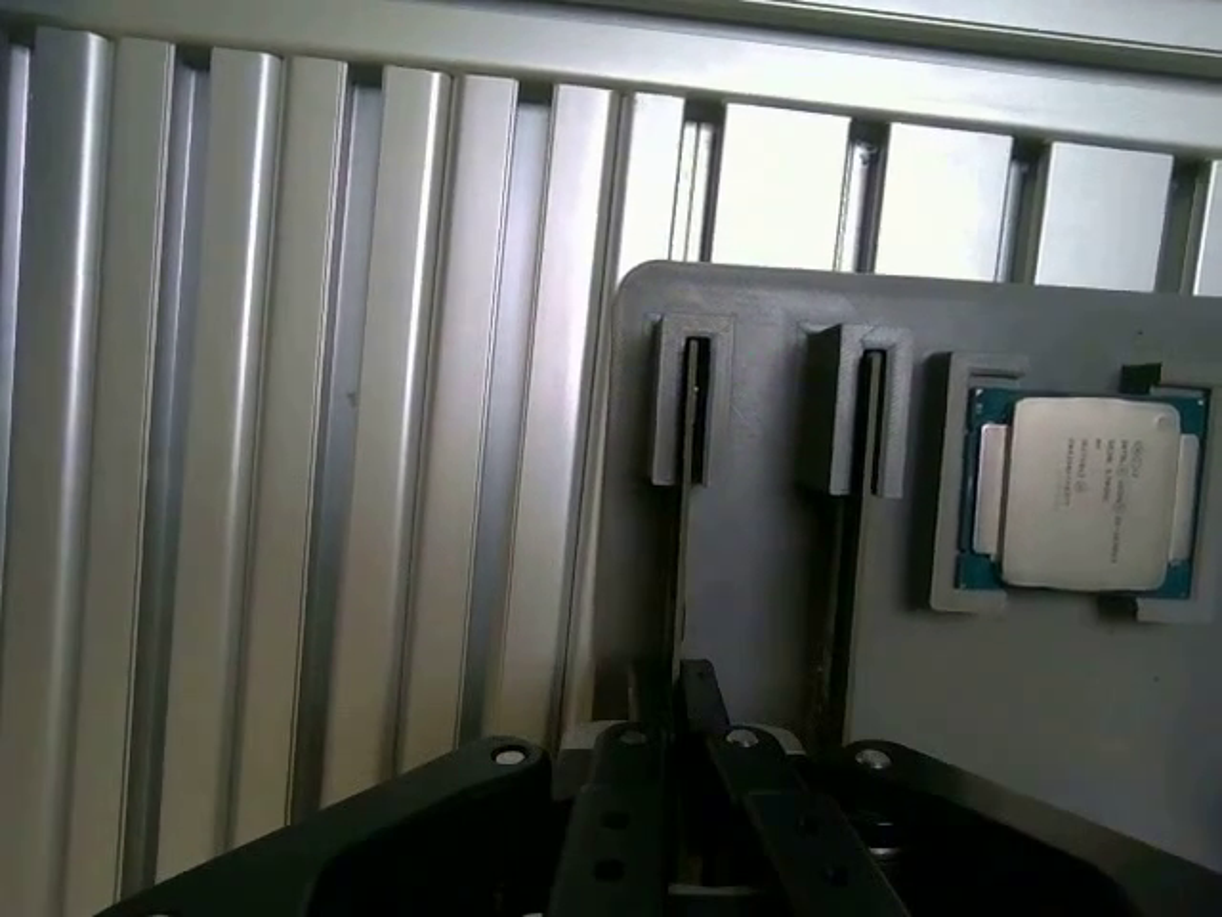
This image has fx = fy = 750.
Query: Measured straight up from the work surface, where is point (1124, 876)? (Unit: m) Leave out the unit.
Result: 0.109
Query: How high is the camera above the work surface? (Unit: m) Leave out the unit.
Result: 0.181
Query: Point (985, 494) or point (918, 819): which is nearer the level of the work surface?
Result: point (985, 494)
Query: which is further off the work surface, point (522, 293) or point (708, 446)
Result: point (708, 446)
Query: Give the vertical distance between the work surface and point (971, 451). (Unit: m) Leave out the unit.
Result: 0.018
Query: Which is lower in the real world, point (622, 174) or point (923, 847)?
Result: point (622, 174)
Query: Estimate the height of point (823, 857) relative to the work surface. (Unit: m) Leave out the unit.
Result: 0.107
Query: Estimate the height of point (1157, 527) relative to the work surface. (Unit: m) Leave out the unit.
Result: 0.020
